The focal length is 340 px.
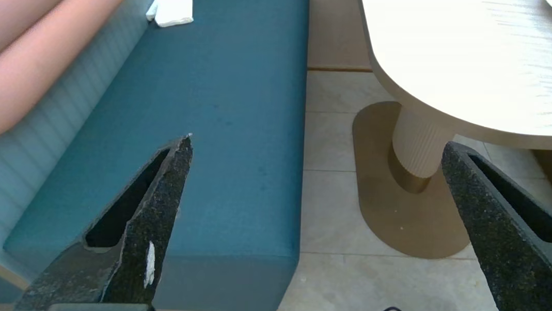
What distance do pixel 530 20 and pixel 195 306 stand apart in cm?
83.2

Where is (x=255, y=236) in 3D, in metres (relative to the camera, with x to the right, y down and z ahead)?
(-0.034, 0.133, 0.552)

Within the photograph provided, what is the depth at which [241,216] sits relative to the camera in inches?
22.74

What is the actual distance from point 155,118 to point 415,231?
0.812 metres

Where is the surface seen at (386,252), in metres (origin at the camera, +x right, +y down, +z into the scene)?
(0.326, 0.286, 0.976)

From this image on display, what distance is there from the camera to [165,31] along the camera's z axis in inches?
40.49

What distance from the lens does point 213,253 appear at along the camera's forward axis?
0.541 meters

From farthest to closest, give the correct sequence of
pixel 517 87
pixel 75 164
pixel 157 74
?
pixel 157 74 → pixel 75 164 → pixel 517 87

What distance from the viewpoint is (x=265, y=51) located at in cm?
92.1

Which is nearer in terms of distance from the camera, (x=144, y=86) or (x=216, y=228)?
(x=216, y=228)

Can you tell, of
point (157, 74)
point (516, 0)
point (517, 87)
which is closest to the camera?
point (517, 87)

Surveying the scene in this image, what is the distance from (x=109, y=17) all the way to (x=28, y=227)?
1.648 ft

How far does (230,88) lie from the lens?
0.820 metres

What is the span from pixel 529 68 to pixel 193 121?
60.3 cm

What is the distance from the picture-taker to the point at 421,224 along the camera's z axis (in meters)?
1.032

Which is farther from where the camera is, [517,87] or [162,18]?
[162,18]

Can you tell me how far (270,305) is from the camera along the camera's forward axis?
2.422 feet

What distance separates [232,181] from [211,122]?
0.176 meters

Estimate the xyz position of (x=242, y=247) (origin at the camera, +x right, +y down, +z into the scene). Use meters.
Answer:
(-0.053, 0.147, 0.540)

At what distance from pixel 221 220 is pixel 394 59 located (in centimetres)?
36.7

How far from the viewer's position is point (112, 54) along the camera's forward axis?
90.4 centimetres

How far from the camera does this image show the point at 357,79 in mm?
1511
